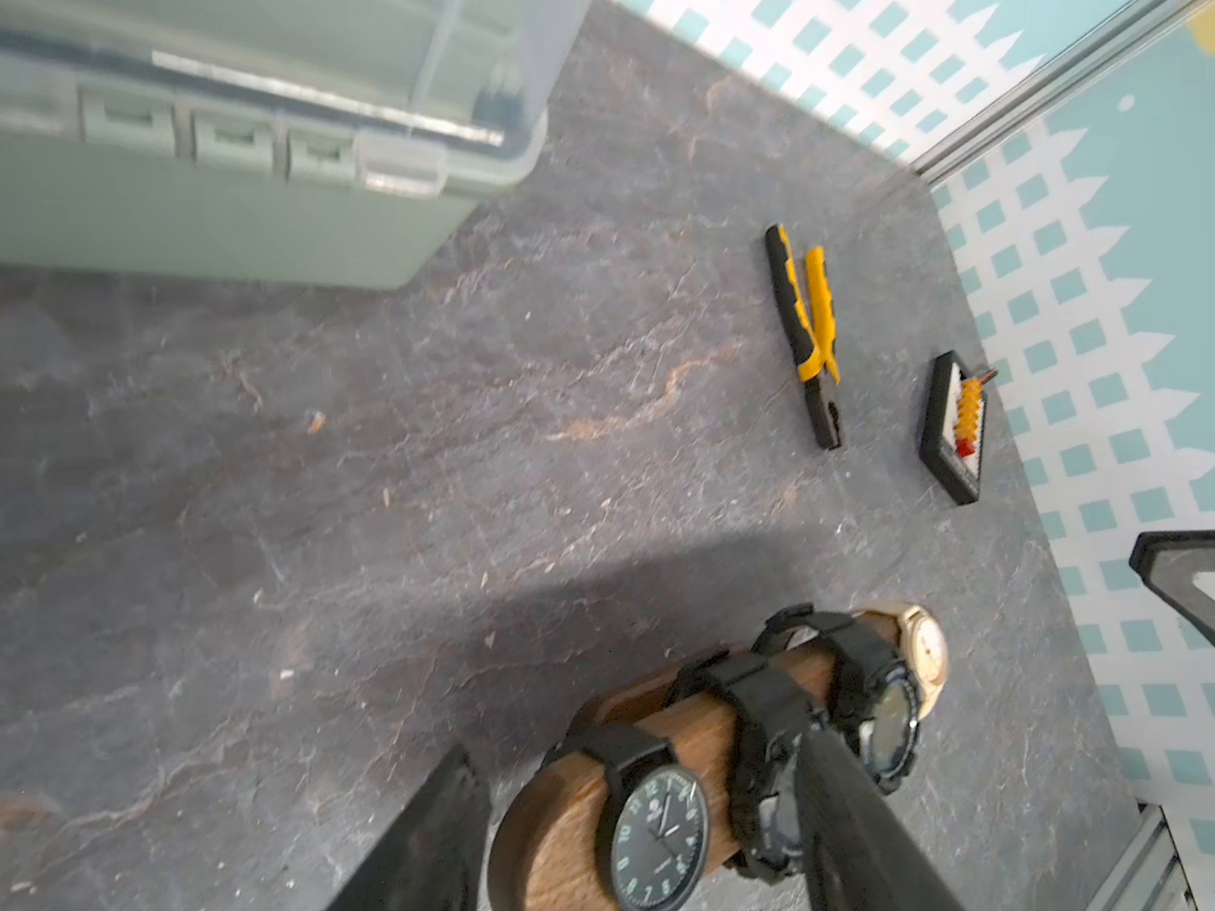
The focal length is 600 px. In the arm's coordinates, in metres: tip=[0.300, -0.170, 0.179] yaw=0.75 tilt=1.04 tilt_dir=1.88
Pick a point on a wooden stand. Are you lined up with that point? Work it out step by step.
Wooden stand: pixel (552, 903)
Spot straight below the gripper: (369, 748)
Gap right in the picture ≈ 0.034 m
Gap up in the picture ≈ -0.035 m
Picture right, in the arm's axes = (cos(yaw), sin(yaw)) = (cos(0.75), sin(0.75)) = (0.732, 0.682)
Picture up, in the arm's axes = (-sin(yaw), cos(yaw)) = (-0.682, 0.732)
Move = gap right · picture right + gap up · picture up = 0.034 · (0.732, 0.682) + (-0.035) · (-0.682, 0.732) = (0.049, -0.002) m
Target = tip + move = (0.300, -0.170) + (0.049, -0.002) = (0.349, -0.172) m
Distance to move = √(0.049² + (-0.002)²) = 0.049 m
Lined up (within 0.02 m)? 0.049 ≥ 0.02, so no
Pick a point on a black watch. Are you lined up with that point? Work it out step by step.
Black watch: pixel (874, 698)
Spot straight below the gripper: (369, 748)
Gap right in the picture ≈ 0.169 m
Gap up in the picture ≈ 0.016 m
Picture right, in the arm's axes = (cos(yaw), sin(yaw)) = (cos(0.75), sin(0.75)) = (0.732, 0.682)
Picture up, in the arm's axes = (-sin(yaw), cos(yaw)) = (-0.682, 0.732)
Move = gap right · picture right + gap up · picture up = 0.169 · (0.732, 0.682) + 0.016 · (-0.682, 0.732) = (0.113, 0.127) m
Target = tip + move = (0.300, -0.170) + (0.113, 0.127) = (0.413, -0.043) m
Distance to move = √(0.113² + 0.127²) = 0.170 m
Lined up (within 0.02 m)? 0.170 ≥ 0.02, so no
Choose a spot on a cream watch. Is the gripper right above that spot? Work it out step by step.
Cream watch: pixel (922, 642)
Spot straight below the gripper: (369, 748)
Gap right in the picture ≈ 0.227 m
Gap up in the picture ≈ 0.041 m
Picture right, in the arm's axes = (cos(yaw), sin(yaw)) = (cos(0.75), sin(0.75)) = (0.732, 0.682)
Picture up, in the arm's axes = (-sin(yaw), cos(yaw)) = (-0.682, 0.732)
Move = gap right · picture right + gap up · picture up = 0.227 · (0.732, 0.682) + 0.041 · (-0.682, 0.732) = (0.138, 0.185) m
Target = tip + move = (0.300, -0.170) + (0.138, 0.185) = (0.438, 0.015) m
Distance to move = √(0.138² + 0.185²) = 0.231 m
Lined up (within 0.02 m)? 0.231 ≥ 0.02, so no
